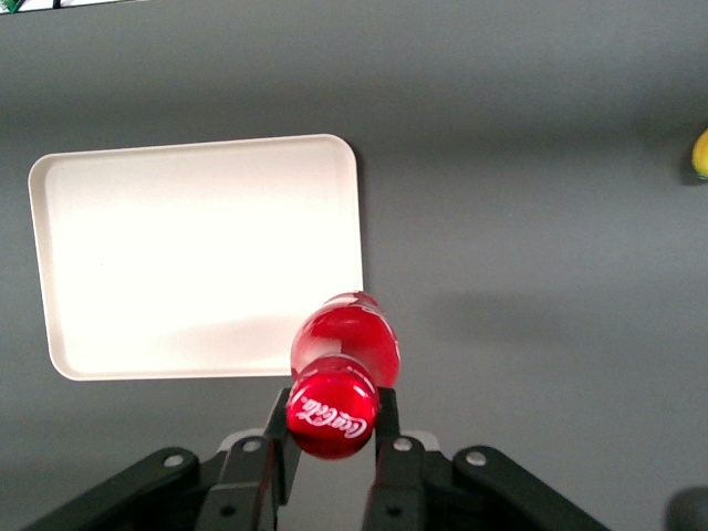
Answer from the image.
the tray at pixel (x=200, y=254) z-depth (millimetres): 488
pixel (x=237, y=74) camera distance (millimetres): 466
the coke bottle distance from viewpoint (millimetres): 172
pixel (x=229, y=457) distance to camera (millimetres): 104
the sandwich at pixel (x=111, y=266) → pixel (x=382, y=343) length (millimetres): not in view
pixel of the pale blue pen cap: no pale blue pen cap in this image
